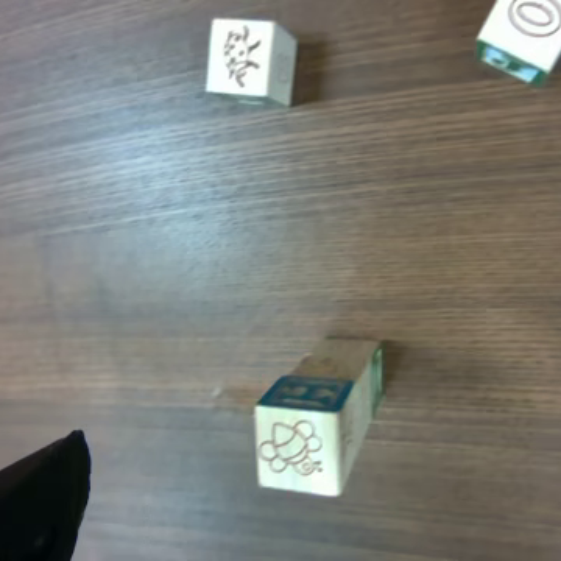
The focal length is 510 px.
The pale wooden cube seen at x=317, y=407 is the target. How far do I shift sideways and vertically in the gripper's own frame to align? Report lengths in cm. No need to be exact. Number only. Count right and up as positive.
[-1, -4]
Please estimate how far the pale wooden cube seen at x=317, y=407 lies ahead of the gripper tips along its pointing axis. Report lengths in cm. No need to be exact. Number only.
6
